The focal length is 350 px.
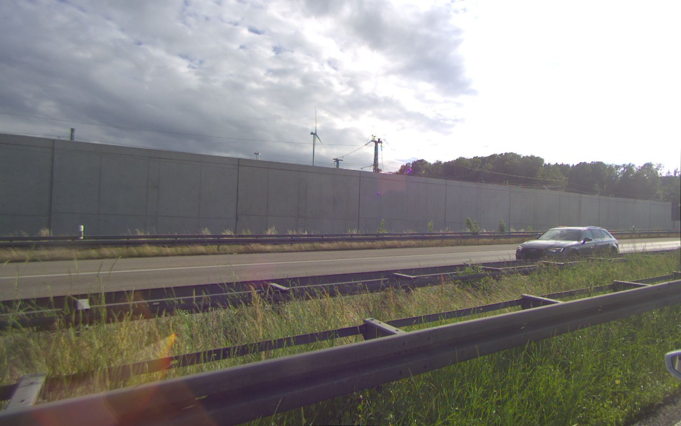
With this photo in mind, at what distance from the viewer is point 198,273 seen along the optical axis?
984 centimetres

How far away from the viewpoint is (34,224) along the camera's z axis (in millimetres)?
18742

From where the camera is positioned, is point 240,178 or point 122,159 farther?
point 240,178

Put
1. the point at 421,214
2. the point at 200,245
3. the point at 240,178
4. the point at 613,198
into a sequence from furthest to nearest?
the point at 613,198 > the point at 421,214 > the point at 240,178 > the point at 200,245

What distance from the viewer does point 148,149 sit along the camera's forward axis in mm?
21440

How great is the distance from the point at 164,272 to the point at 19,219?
48.1 ft

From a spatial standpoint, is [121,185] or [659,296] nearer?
[659,296]

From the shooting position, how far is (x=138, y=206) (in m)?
21.2

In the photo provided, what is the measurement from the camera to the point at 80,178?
19.7m

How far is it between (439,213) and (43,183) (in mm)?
29727

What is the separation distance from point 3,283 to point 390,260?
10.9m

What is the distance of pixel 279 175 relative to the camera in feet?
84.2

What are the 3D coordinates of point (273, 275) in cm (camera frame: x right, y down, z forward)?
(-191, 158, 962)

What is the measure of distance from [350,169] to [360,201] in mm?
2666

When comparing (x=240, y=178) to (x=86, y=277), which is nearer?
(x=86, y=277)

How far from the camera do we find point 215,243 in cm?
1904

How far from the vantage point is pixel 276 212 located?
25541mm

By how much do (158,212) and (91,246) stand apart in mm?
6335

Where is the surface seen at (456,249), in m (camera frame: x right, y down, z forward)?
(6.21, 1.75, 19.10)

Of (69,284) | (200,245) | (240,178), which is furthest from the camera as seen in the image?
(240,178)

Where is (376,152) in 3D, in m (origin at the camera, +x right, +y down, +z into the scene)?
(5.26, -9.62, 55.81)

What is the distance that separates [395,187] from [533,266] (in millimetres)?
24740

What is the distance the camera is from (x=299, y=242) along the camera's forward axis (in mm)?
20044
